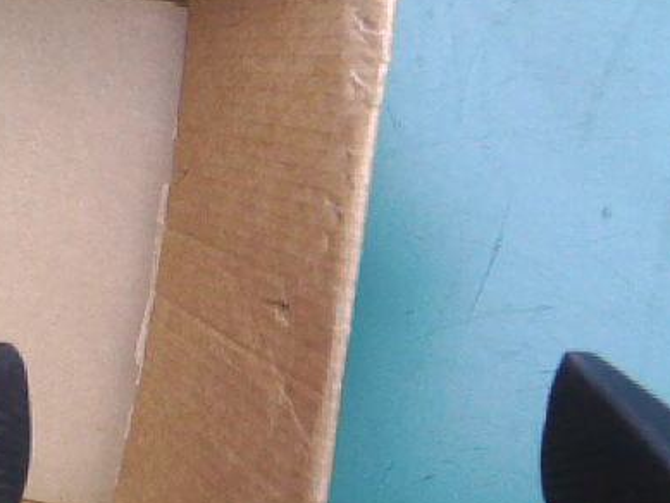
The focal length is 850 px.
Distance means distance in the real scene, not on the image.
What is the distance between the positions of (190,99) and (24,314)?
95mm

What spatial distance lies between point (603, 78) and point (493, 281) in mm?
76

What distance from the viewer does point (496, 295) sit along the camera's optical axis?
0.292 m

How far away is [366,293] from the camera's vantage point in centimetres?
29.1

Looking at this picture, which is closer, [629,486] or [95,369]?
[629,486]

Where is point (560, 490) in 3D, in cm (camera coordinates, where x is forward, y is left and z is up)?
(12.1, -3.0, -3.2)

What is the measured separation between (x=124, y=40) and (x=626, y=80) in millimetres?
167

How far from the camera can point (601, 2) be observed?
28.1 cm

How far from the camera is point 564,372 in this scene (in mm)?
118

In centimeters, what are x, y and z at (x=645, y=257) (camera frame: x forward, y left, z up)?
(29.1, -10.2, -0.1)

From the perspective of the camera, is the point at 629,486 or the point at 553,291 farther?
the point at 553,291

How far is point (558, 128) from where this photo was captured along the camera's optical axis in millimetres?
286

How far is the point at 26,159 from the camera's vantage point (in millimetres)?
285

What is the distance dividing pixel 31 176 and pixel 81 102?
0.031 meters

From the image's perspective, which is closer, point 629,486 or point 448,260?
point 629,486

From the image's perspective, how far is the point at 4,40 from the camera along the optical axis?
11.02 inches

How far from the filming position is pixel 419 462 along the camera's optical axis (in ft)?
0.973

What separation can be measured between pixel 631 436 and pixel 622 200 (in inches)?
7.95

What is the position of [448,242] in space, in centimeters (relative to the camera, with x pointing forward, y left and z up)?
(29.0, -3.8, 0.3)

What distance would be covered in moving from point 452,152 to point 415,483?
112 mm

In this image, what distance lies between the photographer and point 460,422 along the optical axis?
0.970 ft
